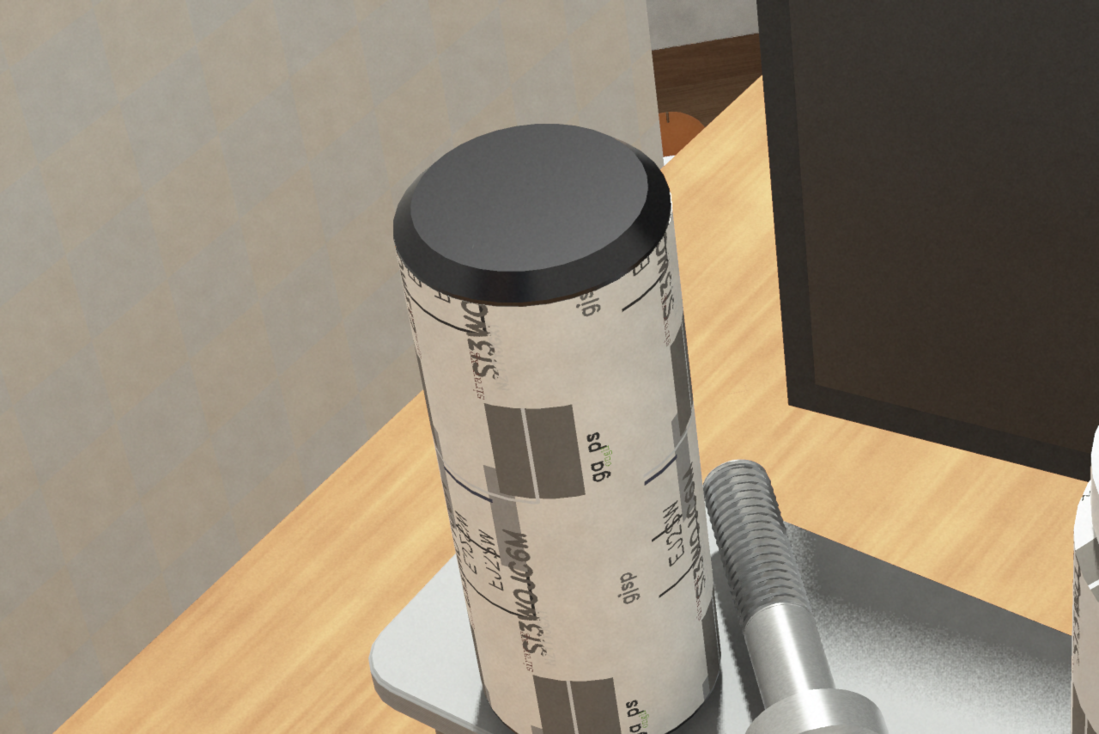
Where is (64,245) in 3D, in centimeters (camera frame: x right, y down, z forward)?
(-20.5, -5.1, 113.2)

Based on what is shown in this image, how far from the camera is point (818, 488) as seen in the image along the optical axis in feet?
2.823

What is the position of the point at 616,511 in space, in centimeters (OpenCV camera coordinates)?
(1.3, 2.8, 52.4)

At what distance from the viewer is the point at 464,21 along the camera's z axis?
51.44 inches

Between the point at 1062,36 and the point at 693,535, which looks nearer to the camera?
the point at 693,535

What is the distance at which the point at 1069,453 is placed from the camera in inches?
27.54

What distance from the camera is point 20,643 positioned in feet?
3.921

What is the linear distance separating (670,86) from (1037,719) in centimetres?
193.2

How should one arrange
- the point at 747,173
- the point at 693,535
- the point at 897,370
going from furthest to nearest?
the point at 747,173 → the point at 897,370 → the point at 693,535

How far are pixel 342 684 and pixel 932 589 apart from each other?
27.1cm

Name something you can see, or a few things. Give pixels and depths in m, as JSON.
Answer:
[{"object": "bolt", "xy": [777, 611], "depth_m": 0.568}]

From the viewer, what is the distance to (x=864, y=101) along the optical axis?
65.5 cm

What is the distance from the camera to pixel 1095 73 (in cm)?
61.7

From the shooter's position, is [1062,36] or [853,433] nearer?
[1062,36]

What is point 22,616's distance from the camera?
46.86 inches

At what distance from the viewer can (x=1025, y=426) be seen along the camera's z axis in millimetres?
700

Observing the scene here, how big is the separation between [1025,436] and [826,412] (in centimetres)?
5.8

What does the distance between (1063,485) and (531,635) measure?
344 mm
